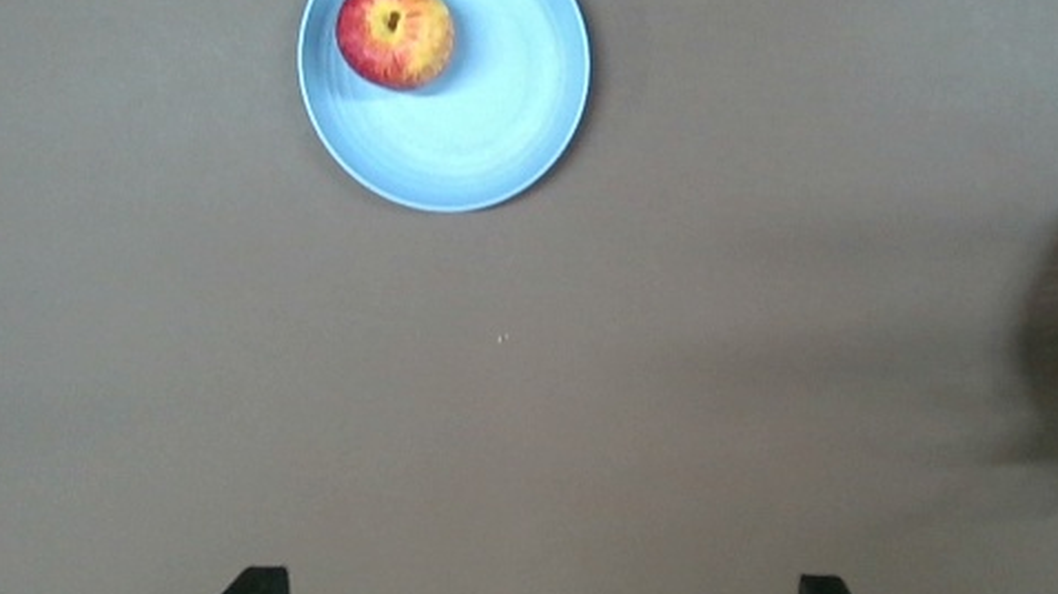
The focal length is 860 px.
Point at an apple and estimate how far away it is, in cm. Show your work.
Position in the image: (393, 23)
Edge pixels: (339, 12), (450, 50)
Size in pixels = sqrt((450 - 339)^2 + (50 - 12)^2) = 117 px
Real size ≈ 7.2 cm
Distance from the camera = focal length * real size / size in pixels = 860 * 7.2 / 117 = 52.9 cm
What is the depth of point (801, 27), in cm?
60.3
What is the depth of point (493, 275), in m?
0.63
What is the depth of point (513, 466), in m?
0.66
